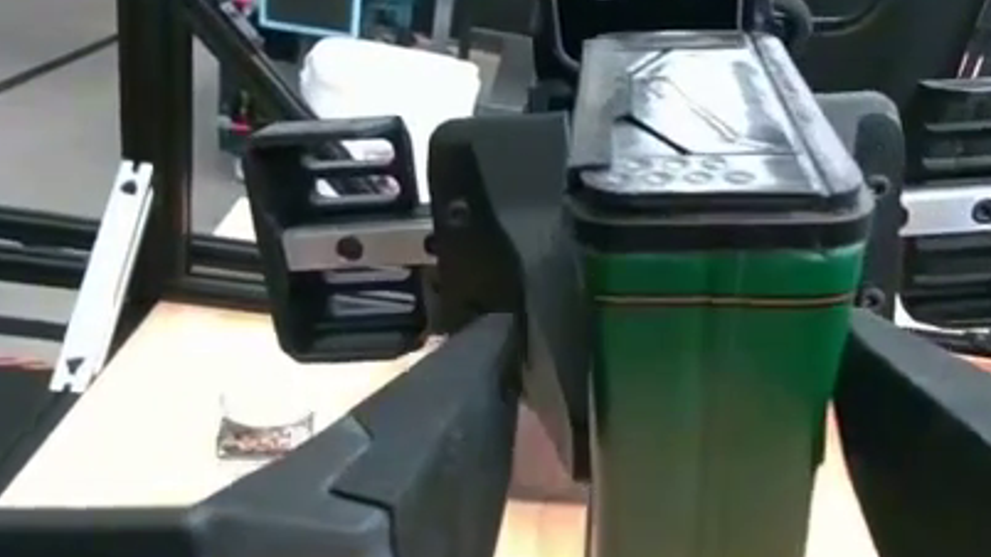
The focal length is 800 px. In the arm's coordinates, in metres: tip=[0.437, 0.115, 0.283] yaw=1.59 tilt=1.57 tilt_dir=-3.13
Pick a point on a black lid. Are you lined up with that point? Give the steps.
Black lid: at (716, 131)
Going straight down, the gripper lands at: (669, 344)
Error right in the image ≈ -0.001 m
Error up in the image ≈ -0.005 m, ignoring height (the point only appears above the landing spot because of the viewpoint)
Image right, in the arm's axes = (cos(yaw), sin(yaw)) = (cos(1.59), sin(1.59)) = (-0.019, 1.000)
Image up, in the arm's axes = (-sin(yaw), cos(yaw)) = (-1.000, -0.019)
Move = error right · image right + error up · image up = -0.001 · (-0.019, 1.000) + (-0.005) · (-1.000, -0.019) = (0.005, -0.001) m
Goal = tip + move = (0.437, 0.115) + (0.005, -0.001) = (0.442, 0.114) m
Distance to move = √(0.005² + (-0.001)²) = 0.005 m
Lined up (within 0.02 m)? 0.005 < 0.02, so yes
